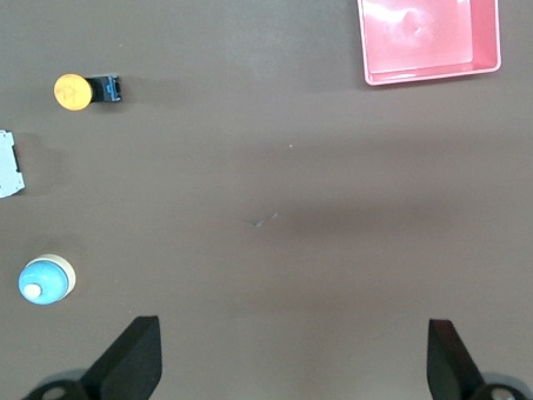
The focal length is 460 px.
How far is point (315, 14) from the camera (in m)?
0.537
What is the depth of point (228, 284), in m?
0.609
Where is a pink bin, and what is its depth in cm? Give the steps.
Position in the image: (428, 22)
Opposite edges: (361, 32), (498, 16)
Apparent size = sqrt((498 - 361)**2 + (32 - 16)**2) = 138 px
True size ~ 15.3 cm
Distance from the camera = focal length * true size / apparent size = 460 * 15.3 / 138 = 51.0 cm
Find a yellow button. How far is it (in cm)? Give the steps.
Position in the image: (73, 92)
Opposite edges: (54, 92), (92, 92)
Apparent size = 92 - 54 = 38 px
True size ~ 4.0 cm
Distance from the camera = focal length * true size / apparent size = 460 * 4.0 / 38 = 48.4 cm
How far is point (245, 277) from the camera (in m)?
0.607
